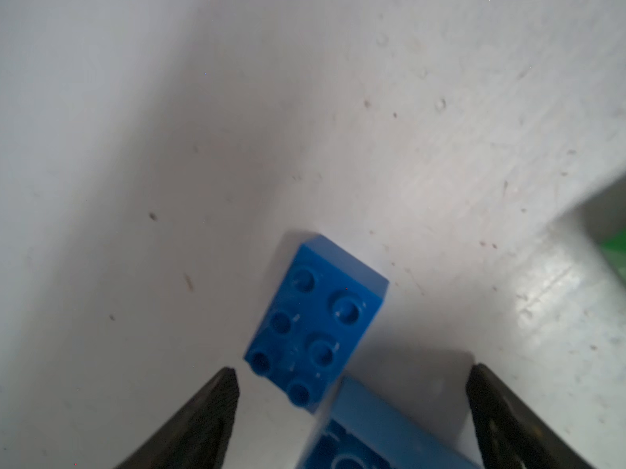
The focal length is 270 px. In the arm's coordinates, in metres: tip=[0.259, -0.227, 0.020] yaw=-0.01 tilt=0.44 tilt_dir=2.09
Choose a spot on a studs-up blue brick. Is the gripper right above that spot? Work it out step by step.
Studs-up blue brick: pixel (325, 304)
Going straight down, the gripper lands at: (355, 358)
Gap right in the image ≈ -0.006 m
Gap up in the image ≈ 0.028 m
Image right, in the arm's axes = (cos(yaw), sin(yaw)) = (cos(-0.01), sin(-0.01)) = (1.000, -0.010)
Image up, in the arm's axes = (-sin(yaw), cos(yaw)) = (0.010, 1.000)
Move = gap right × image right + gap up × image up = -0.006 × (1.000, -0.010) + 0.028 × (0.010, 1.000) = (-0.006, 0.028) m
Target = tip + move = (0.259, -0.227) + (-0.006, 0.028) = (0.253, -0.199) m
Length of the move = √((-0.006)² + 0.028²) = 0.029 m
Lined up (within 0.02 m)? 0.029 ≥ 0.02, so no
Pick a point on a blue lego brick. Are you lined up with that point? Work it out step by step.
Blue lego brick: pixel (367, 438)
Going straight down, the gripper lands at: (355, 358)
Gap right in the image ≈ 0.008 m
Gap up in the image ≈ -0.013 m
Image right, in the arm's axes = (cos(yaw), sin(yaw)) = (cos(-0.01), sin(-0.01)) = (1.000, -0.010)
Image up, in the arm's axes = (-sin(yaw), cos(yaw)) = (0.010, 1.000)
Move = gap right × image right + gap up × image up = 0.008 × (1.000, -0.010) + (-0.013) × (0.010, 1.000) = (0.008, -0.013) m
Target = tip + move = (0.259, -0.227) + (0.008, -0.013) = (0.267, -0.240) m
Length of the move = √(0.008² + (-0.013)²) = 0.015 m
Lined up (within 0.02 m)? 0.015 < 0.02, so yes
